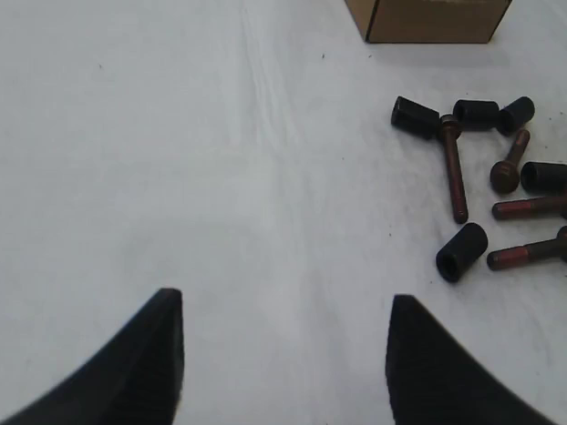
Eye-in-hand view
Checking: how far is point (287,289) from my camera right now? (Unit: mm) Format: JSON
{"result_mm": 220}
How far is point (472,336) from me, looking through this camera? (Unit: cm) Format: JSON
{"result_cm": 22.4}
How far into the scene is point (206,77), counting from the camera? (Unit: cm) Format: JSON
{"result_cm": 30.6}
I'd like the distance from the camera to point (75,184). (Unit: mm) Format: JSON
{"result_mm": 234}
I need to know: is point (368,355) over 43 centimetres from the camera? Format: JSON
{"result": false}
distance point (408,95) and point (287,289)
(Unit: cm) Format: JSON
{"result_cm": 19.3}
